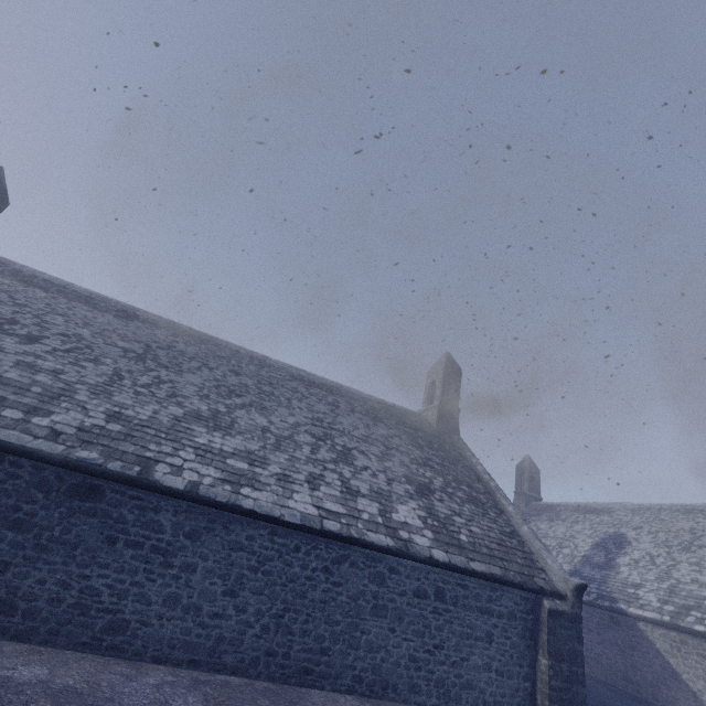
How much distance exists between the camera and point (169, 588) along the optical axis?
6969 millimetres

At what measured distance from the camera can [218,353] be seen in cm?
1458

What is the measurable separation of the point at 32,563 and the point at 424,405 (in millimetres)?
15952

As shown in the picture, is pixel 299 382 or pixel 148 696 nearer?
pixel 148 696

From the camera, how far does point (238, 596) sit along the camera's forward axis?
7.33 meters

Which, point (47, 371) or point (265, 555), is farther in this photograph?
point (47, 371)

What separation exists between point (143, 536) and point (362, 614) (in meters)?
5.06

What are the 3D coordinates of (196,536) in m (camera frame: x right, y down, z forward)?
(-3.29, 3.87, 7.43)

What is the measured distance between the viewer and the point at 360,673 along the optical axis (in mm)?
7621

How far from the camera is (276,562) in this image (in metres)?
7.80

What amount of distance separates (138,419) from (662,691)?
2162cm

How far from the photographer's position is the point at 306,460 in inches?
406

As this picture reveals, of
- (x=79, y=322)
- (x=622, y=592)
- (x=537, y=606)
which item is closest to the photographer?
(x=537, y=606)

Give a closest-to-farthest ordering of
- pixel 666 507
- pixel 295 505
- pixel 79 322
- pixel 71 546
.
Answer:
pixel 71 546 → pixel 295 505 → pixel 79 322 → pixel 666 507

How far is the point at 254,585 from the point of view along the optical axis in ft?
24.6

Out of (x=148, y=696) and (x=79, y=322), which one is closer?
(x=148, y=696)

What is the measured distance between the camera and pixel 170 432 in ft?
29.2

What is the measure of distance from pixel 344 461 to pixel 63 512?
6863 millimetres

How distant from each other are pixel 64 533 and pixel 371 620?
662 cm

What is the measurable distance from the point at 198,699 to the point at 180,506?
317 cm

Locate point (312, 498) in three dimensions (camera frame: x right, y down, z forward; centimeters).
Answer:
(-103, 370, 902)

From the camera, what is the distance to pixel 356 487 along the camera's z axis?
33.6 feet

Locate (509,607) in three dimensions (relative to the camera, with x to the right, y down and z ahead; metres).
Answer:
(4.14, 6.75, 9.37)
